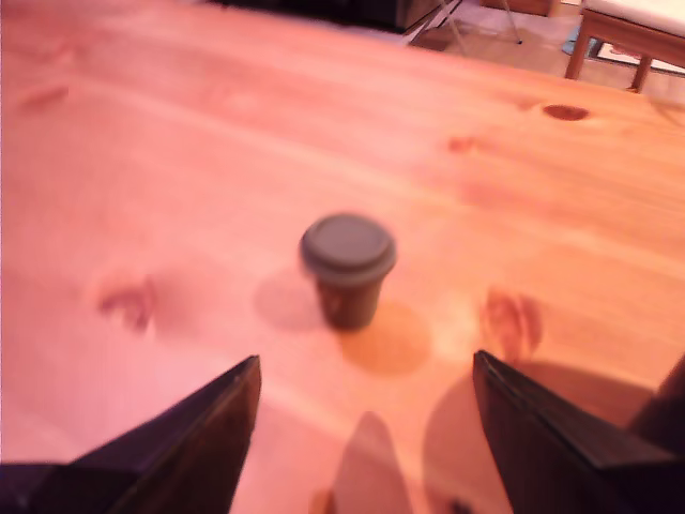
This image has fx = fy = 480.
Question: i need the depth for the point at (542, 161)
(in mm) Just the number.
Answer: 284

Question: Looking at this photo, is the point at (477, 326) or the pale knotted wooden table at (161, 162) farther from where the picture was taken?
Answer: pale knotted wooden table at (161, 162)

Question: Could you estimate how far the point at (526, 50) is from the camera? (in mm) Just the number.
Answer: 2226

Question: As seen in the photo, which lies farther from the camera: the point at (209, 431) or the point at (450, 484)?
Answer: point at (450, 484)

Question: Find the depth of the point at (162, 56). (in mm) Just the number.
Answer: 397

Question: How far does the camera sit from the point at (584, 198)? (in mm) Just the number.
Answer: 258

